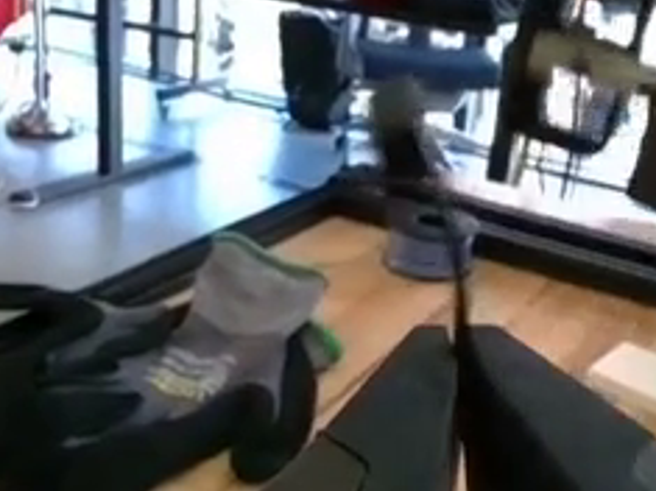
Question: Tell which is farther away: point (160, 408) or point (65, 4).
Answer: point (65, 4)

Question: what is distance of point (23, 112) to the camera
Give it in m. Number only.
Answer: 3.68

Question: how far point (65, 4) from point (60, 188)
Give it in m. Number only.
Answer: 0.96

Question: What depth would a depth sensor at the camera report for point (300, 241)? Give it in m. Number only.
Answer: 0.67

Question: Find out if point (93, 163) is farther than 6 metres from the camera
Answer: no

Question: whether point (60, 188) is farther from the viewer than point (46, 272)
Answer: yes

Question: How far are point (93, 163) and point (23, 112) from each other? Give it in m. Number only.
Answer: 0.46

